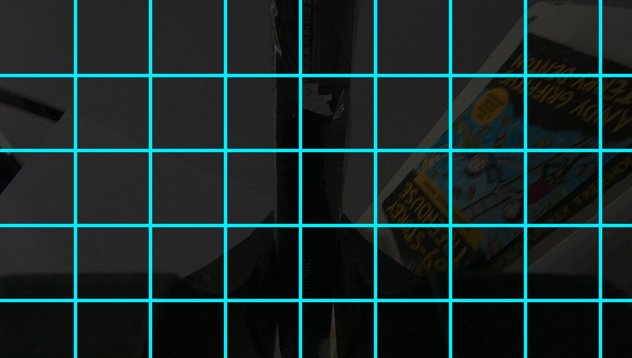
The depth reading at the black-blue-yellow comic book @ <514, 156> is twenty-two centimetres.
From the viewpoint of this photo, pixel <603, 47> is twenty centimetres away.
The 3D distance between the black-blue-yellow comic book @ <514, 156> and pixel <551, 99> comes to four centimetres.
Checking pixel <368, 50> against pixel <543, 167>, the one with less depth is pixel <543, 167>.
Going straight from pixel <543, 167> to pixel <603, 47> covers eight centimetres.
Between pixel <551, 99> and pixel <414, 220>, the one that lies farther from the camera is pixel <414, 220>.
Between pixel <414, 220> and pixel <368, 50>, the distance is twenty-nine centimetres.
